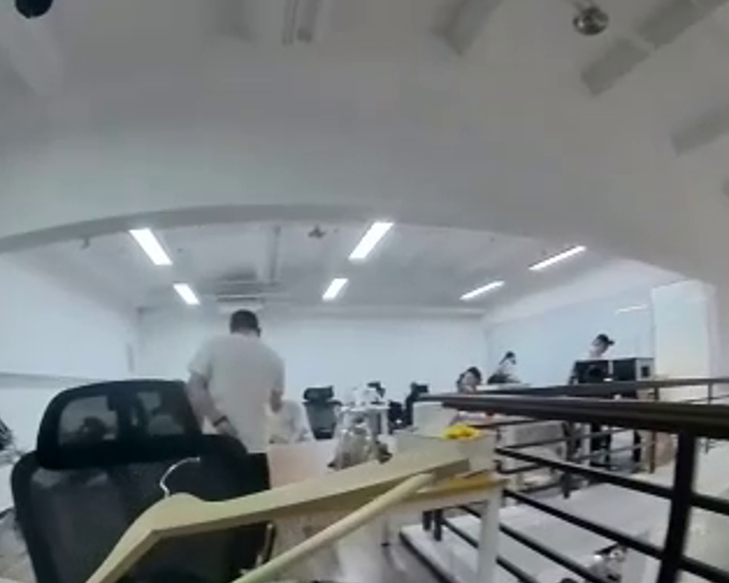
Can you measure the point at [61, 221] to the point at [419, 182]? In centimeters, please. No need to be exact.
222
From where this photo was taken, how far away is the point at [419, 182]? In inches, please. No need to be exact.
96
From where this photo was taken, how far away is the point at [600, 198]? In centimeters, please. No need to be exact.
307
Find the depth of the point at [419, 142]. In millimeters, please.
2517
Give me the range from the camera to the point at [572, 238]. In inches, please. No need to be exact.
111
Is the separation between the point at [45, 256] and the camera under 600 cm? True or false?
true
